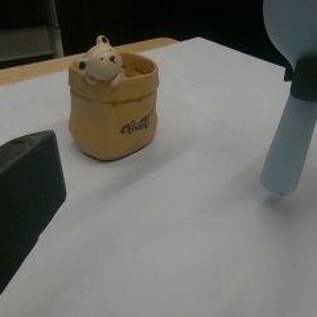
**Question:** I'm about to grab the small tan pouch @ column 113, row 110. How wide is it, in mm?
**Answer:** Best guess: 71 millimeters.

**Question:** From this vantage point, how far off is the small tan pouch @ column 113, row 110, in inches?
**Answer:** That's 9.3 inches.

